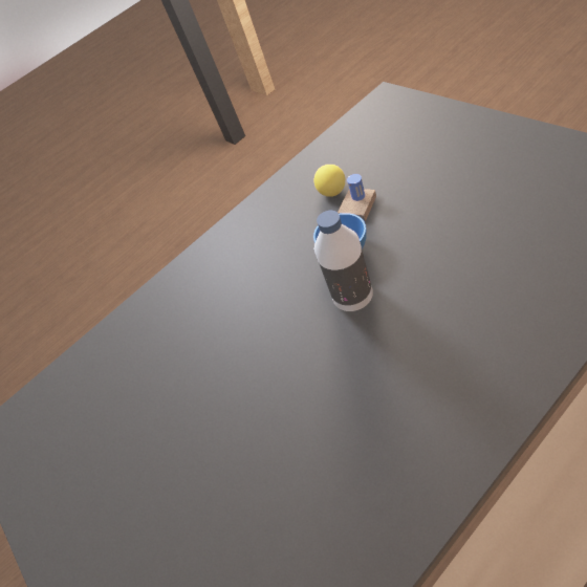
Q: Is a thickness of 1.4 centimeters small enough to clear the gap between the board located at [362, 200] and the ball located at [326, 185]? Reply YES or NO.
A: NO
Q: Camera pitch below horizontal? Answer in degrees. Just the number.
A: 49
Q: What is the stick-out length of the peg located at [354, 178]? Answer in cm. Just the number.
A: 3.9
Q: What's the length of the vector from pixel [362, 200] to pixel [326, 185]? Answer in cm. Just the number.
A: 6.9
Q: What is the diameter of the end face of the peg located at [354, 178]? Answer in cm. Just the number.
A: 2.4
